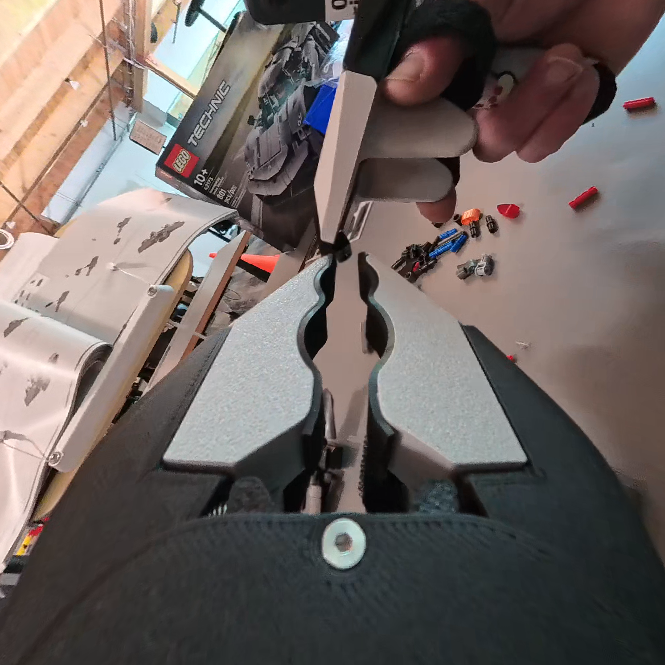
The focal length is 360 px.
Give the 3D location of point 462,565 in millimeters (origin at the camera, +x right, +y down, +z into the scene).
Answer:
(17, 30, 50)

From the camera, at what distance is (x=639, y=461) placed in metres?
0.143

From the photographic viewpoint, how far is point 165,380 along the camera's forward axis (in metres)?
0.082

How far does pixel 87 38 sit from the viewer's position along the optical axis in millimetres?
4611

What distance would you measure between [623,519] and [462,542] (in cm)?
2.8

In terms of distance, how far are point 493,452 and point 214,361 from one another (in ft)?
0.203

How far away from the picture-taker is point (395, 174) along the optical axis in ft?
0.559

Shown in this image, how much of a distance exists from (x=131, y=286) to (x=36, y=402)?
151mm

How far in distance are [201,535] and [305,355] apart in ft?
0.137

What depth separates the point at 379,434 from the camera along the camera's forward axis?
0.239 feet

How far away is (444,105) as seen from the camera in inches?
5.38

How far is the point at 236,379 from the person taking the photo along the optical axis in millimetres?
82

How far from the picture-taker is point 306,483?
0.295 metres

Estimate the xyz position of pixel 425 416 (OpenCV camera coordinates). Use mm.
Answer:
(19, 16, 73)

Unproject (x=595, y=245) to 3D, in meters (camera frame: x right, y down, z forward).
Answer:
(0.145, -0.049, 0.188)

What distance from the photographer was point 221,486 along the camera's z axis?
6.5cm

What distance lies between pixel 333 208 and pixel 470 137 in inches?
2.47
